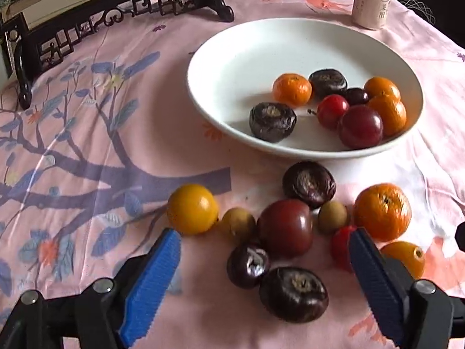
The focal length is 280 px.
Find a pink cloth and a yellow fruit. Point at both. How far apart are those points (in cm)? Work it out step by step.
Pink cloth: pixel (60, 187), depth ≈ 22.1 cm
Yellow fruit: pixel (191, 204), depth ≈ 18.1 cm
Offset across the image ≈ 15.1 cm
Depth offset = 22.1 − 18.1 = 4.0 cm
Distance = √(offset across the image² + depth offset²) = √(15.1² + 4.0²) = 15.6 cm
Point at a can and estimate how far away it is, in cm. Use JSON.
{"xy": [372, 0], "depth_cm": 38.7}
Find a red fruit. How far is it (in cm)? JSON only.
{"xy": [359, 126], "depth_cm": 21.0}
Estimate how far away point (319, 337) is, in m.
0.149
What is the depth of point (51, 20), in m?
0.312
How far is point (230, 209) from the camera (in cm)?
19.3
